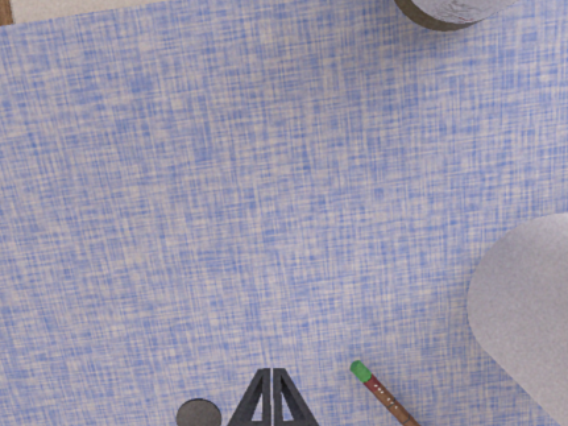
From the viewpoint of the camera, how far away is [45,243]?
209mm

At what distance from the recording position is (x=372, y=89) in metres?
0.203

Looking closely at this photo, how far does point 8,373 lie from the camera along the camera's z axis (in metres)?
0.221

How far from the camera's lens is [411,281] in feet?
0.721

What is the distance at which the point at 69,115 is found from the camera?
199 millimetres

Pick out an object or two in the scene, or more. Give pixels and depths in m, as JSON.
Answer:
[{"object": "coin", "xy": [199, 418], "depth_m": 0.227}, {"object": "pencil", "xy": [407, 422], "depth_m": 0.226}]

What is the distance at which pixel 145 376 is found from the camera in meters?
0.224

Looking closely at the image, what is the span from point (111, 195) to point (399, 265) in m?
0.148

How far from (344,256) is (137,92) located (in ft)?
0.413

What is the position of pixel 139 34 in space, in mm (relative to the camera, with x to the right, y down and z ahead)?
(-65, -79, 195)

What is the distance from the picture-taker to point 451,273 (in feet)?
0.721

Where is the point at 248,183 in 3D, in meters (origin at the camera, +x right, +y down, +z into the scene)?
(-0.017, -0.014, 0.208)

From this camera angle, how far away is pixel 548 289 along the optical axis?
0.169m

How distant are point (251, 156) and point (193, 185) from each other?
3.1 centimetres
